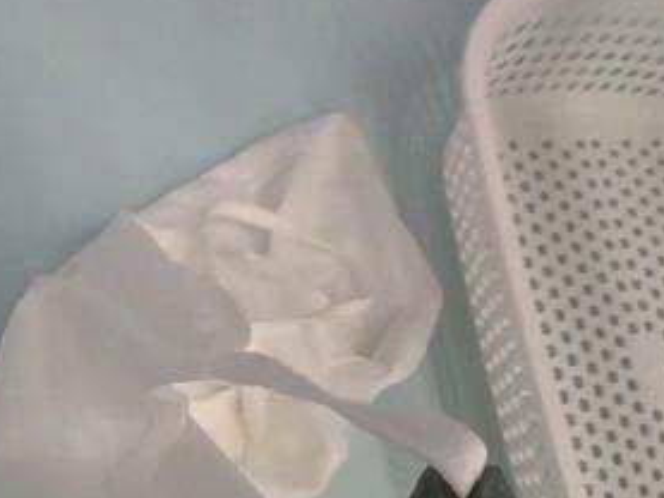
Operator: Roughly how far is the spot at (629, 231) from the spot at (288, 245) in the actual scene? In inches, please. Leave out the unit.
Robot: 7.5
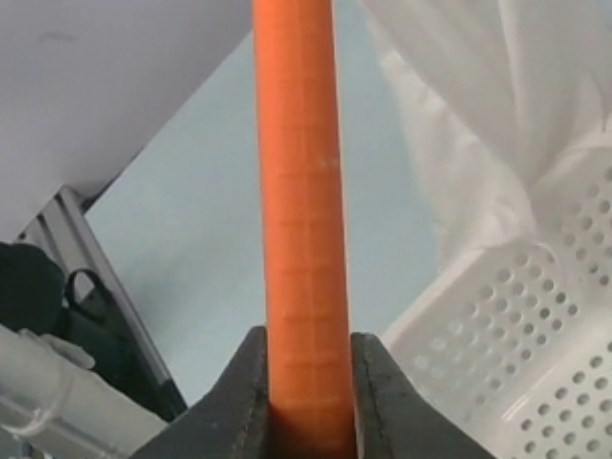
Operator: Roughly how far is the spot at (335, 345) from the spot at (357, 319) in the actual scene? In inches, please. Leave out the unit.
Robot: 16.4
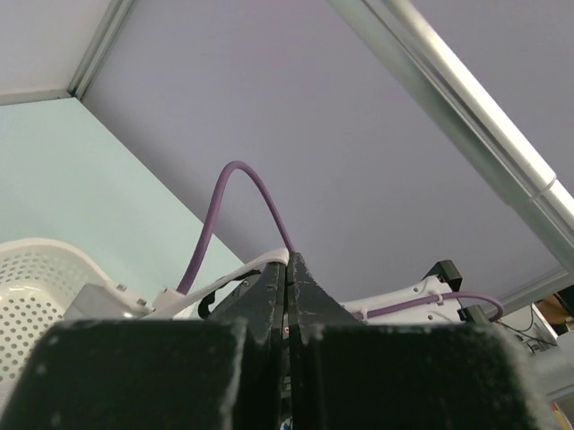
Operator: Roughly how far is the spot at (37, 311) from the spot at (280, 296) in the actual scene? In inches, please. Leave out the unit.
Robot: 20.9
